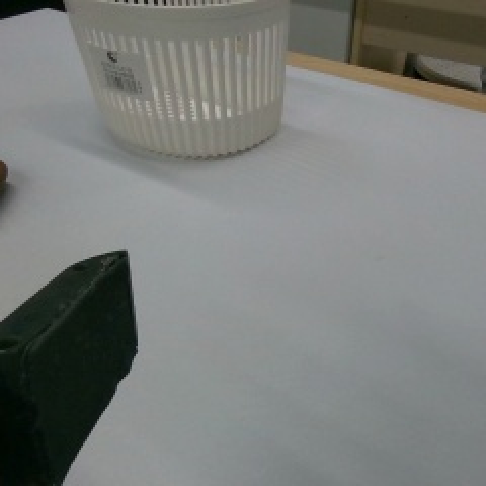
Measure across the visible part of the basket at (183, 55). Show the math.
Real size ≈ 13.1 cm
Opposite edges: (90, 78), (282, 78)
Size in the image = 282 - 90 = 192 px
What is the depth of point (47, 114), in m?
0.36
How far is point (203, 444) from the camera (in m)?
0.16
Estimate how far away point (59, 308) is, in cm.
7.0
